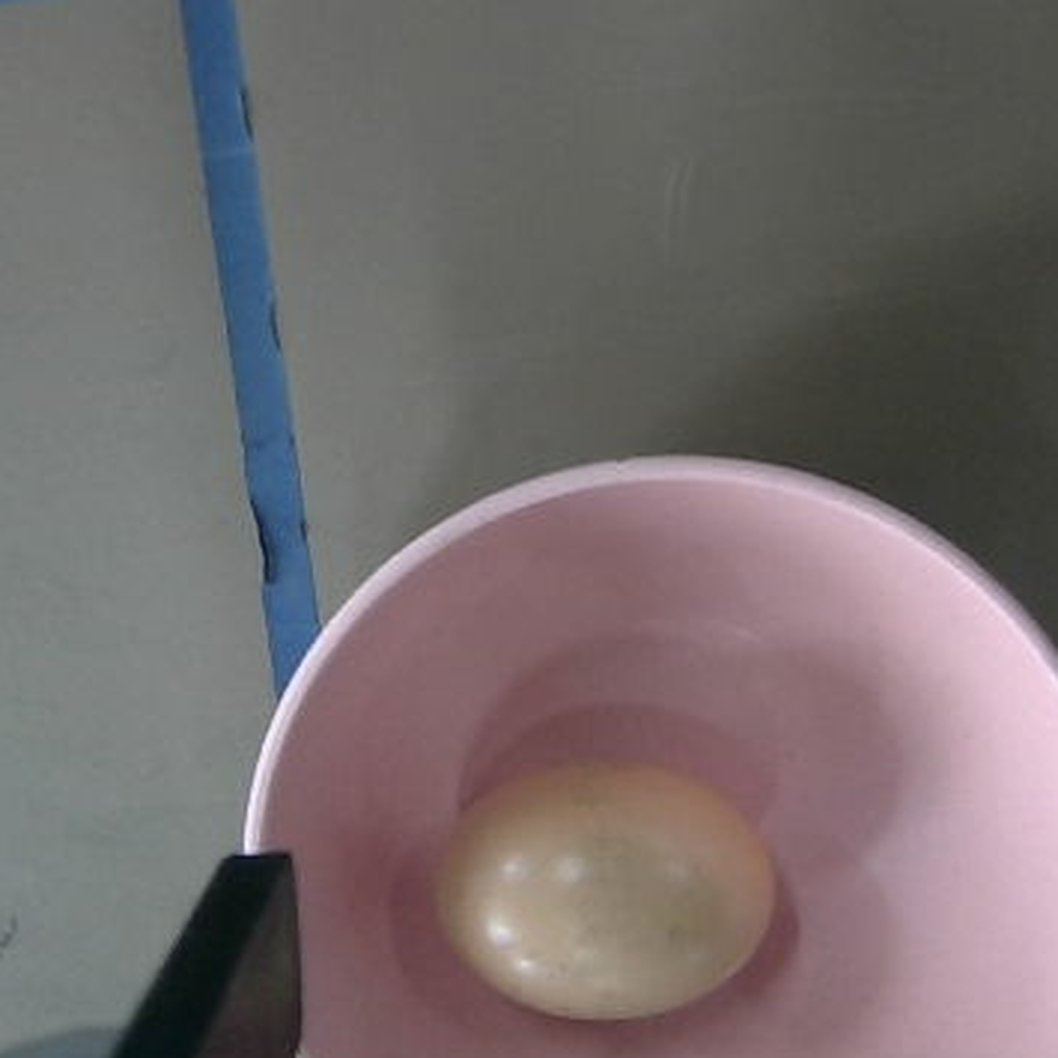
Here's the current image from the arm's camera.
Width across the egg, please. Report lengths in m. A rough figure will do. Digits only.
0.06
